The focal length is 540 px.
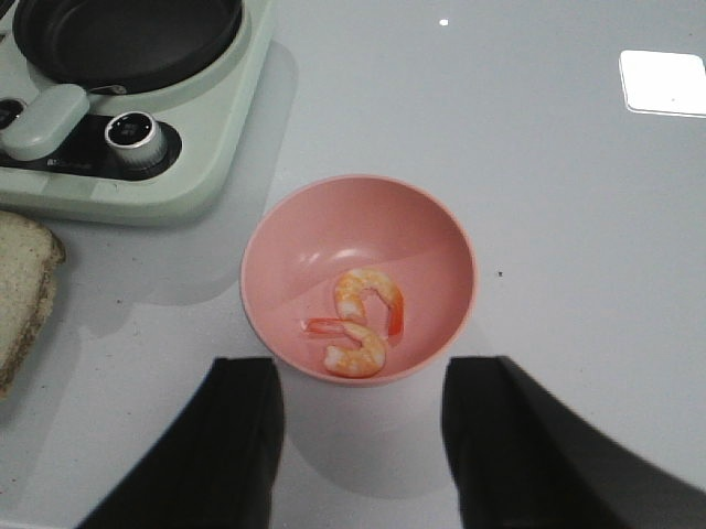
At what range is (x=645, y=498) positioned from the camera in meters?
0.070

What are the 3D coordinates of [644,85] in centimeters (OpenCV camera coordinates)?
(24.6, -13.9, 45.7)

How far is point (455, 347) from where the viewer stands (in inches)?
13.56

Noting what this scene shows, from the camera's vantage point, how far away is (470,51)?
48.5 cm

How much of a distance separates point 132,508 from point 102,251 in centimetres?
34.6

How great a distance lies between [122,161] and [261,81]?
17.3 cm

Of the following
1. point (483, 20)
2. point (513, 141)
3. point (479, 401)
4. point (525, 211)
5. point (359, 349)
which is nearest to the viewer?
point (479, 401)

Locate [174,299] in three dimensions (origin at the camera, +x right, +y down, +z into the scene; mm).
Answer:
(-118, 32, 367)

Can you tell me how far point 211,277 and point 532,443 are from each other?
31.3 cm

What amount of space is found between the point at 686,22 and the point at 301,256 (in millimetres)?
424

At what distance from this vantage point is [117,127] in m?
0.339

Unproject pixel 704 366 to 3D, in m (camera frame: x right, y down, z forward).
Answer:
(0.217, 0.070, 0.335)

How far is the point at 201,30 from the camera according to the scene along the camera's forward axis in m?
0.413

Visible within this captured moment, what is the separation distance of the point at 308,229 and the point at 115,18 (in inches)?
9.53

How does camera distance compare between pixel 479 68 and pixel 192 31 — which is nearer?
pixel 192 31

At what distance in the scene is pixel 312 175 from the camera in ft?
1.372

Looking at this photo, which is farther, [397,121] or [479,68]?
[479,68]

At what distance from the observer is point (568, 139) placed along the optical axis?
43.0 cm

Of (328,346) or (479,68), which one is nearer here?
(328,346)

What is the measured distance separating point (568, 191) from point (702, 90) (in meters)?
0.164

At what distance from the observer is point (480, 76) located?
1.537 ft

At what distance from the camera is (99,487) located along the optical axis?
1.012 feet

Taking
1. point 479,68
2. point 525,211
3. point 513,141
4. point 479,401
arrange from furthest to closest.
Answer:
point 479,68 → point 513,141 → point 525,211 → point 479,401
